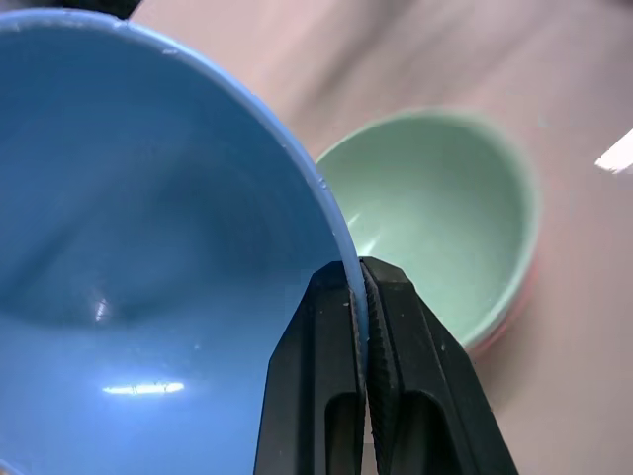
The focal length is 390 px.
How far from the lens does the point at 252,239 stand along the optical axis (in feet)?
0.39

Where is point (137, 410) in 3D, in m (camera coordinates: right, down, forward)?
(-0.062, 0.059, 0.135)

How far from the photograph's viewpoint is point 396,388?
6.1cm

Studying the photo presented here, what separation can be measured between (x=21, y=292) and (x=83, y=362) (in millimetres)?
32

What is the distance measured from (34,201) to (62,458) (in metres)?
0.09

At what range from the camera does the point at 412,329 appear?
67 mm

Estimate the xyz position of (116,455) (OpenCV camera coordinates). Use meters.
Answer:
(-0.067, 0.073, 0.130)

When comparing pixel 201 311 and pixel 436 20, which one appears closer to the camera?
pixel 201 311

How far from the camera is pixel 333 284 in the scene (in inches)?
2.99

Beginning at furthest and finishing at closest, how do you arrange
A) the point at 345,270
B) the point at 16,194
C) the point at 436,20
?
the point at 436,20, the point at 16,194, the point at 345,270

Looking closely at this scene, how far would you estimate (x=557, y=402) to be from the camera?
18.9cm

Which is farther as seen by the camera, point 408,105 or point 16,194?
point 408,105

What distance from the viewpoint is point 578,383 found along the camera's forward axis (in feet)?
0.61

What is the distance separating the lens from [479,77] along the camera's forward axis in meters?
0.26

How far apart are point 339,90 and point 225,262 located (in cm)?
22.9

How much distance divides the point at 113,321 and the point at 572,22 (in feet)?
0.96

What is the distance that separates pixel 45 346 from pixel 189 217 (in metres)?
0.07

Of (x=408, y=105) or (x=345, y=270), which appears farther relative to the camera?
(x=408, y=105)

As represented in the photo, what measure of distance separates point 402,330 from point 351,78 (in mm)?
280

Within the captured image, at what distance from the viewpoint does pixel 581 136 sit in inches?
8.37

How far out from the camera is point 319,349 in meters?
0.06

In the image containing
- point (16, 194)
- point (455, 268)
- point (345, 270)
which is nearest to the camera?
point (345, 270)

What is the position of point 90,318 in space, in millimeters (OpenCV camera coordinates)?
(-81, 28, 140)
